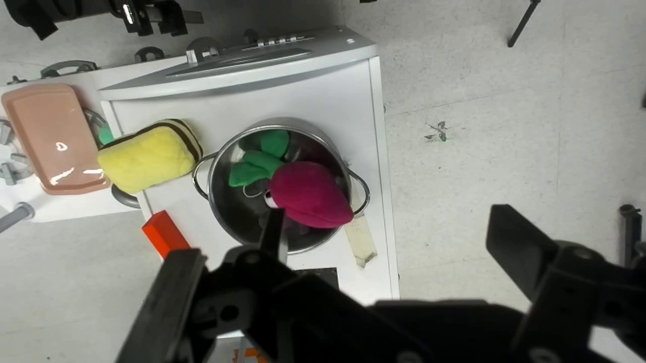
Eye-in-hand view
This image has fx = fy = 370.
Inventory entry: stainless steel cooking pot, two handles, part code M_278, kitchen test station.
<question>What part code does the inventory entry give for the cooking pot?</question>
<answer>The part code for the cooking pot is M_278.</answer>
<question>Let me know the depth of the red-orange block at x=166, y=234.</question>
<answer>37.2 cm</answer>
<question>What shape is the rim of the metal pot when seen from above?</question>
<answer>The rim of the pot is round.</answer>
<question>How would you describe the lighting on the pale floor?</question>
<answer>Bright and fairly even</answer>
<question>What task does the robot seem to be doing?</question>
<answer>Handling a soft toy at a pot</answer>
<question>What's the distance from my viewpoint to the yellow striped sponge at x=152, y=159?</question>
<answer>30.8 cm</answer>
